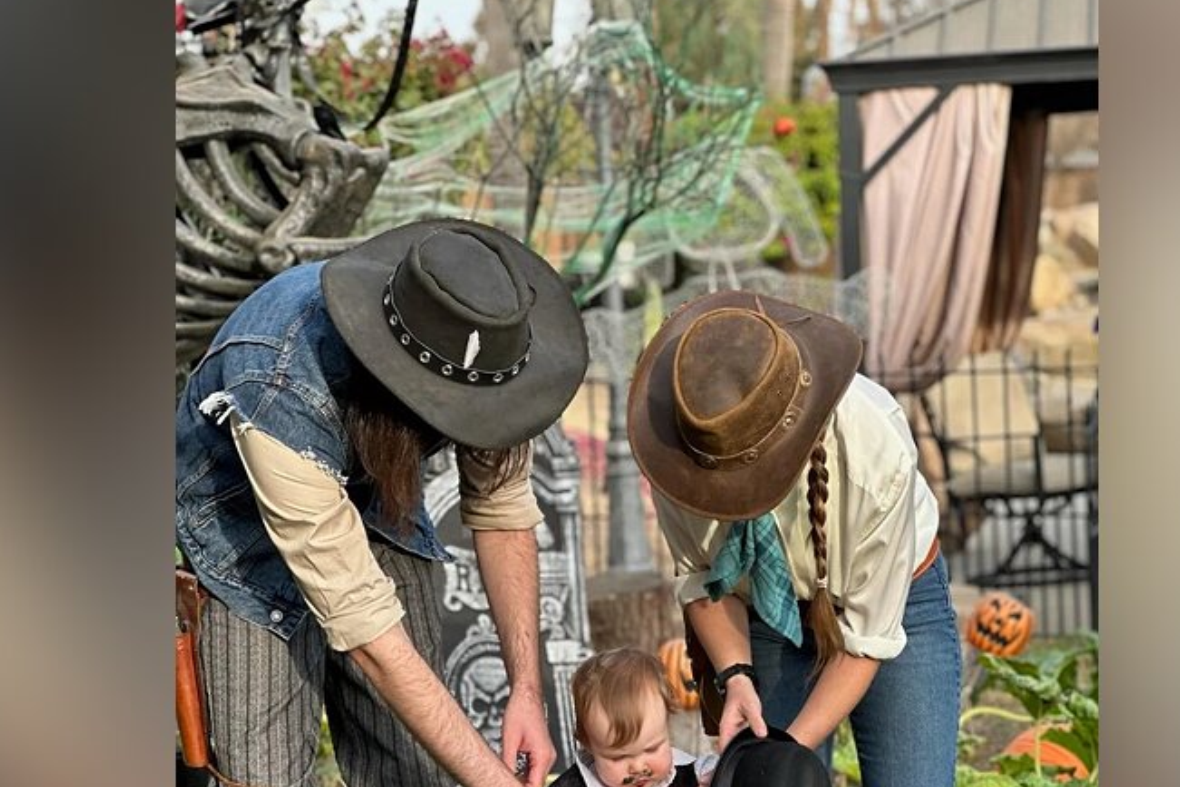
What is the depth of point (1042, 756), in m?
5.828
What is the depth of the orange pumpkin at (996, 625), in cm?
733.2
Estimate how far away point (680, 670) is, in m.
6.469
